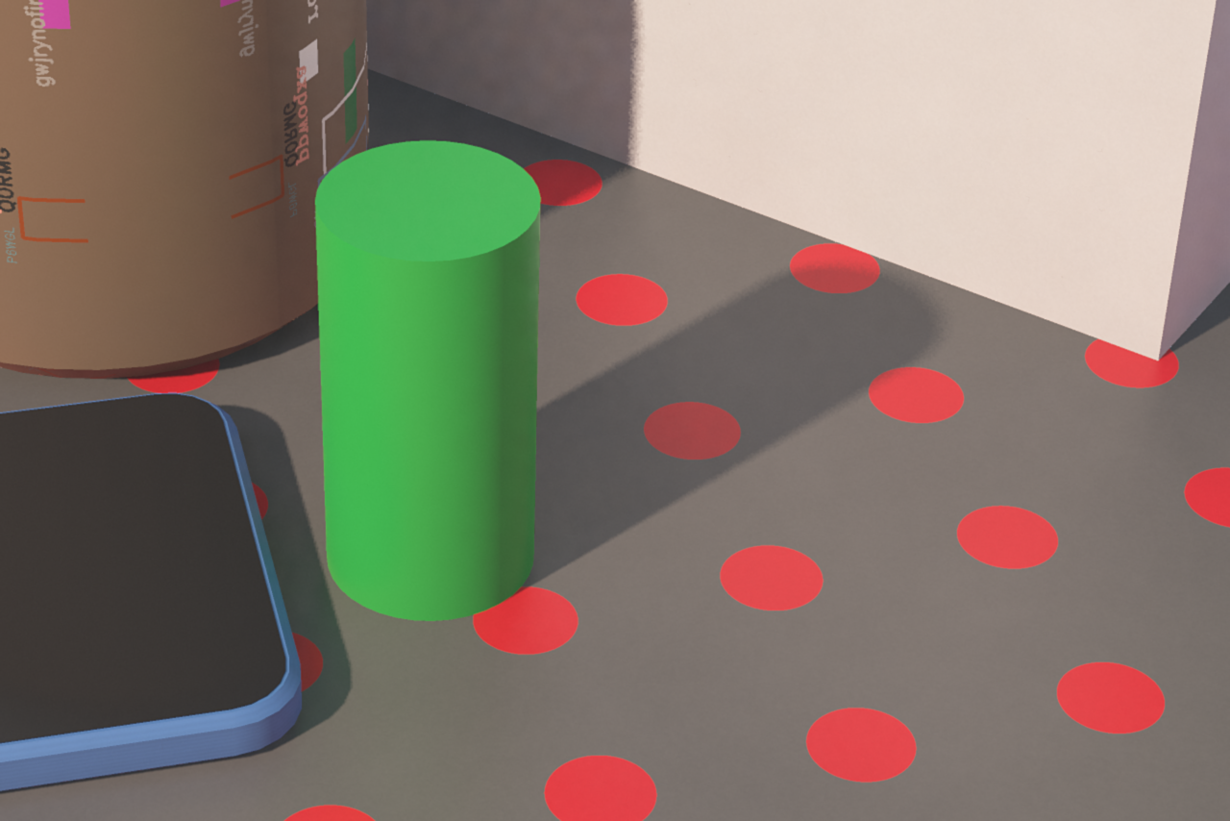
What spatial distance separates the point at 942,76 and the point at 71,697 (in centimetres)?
17.6

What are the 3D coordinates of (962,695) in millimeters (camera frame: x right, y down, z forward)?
(49, 40, 441)

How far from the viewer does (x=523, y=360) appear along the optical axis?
1.423 feet

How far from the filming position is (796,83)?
523 millimetres

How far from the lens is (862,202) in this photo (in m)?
0.527

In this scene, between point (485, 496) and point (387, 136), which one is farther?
point (387, 136)

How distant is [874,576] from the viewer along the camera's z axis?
462 millimetres

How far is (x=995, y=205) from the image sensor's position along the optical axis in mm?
512

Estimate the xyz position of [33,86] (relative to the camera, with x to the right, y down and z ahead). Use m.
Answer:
(-0.085, -0.047, 0.458)

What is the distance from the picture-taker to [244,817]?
0.417 m

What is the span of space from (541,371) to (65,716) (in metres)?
0.113

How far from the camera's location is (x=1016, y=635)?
0.452 m

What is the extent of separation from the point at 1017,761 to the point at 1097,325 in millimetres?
105

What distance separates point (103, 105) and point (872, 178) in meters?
0.134

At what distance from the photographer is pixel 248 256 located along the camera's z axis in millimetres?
487

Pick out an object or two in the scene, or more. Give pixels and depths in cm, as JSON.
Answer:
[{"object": "cylinder", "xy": [429, 376], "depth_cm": 42.6}]

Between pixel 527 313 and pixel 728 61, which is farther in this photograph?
pixel 728 61
